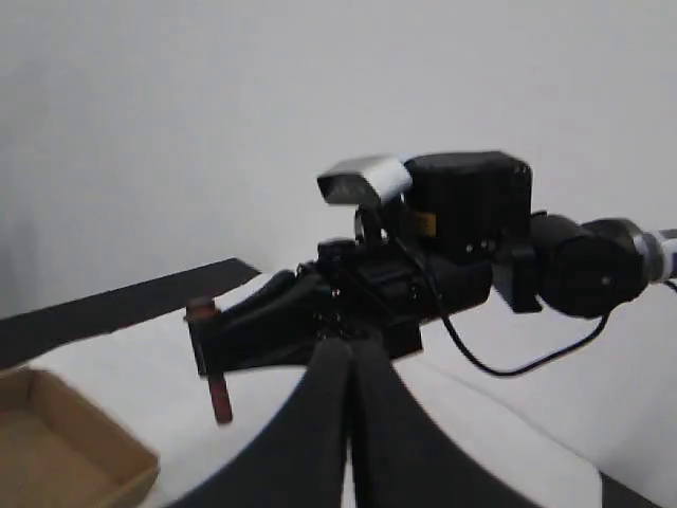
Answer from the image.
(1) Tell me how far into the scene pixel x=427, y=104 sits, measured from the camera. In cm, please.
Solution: 75.7 centimetres, roughly.
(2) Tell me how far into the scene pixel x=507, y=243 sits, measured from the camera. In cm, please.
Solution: 33.5 centimetres, roughly.
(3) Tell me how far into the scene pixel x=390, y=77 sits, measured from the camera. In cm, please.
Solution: 77.4 centimetres, roughly.
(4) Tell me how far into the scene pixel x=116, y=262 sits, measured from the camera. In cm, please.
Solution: 110.7 centimetres, roughly.
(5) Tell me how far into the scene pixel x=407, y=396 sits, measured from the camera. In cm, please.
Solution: 9.1 centimetres, roughly.
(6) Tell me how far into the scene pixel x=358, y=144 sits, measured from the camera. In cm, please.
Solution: 81.4 centimetres, roughly.
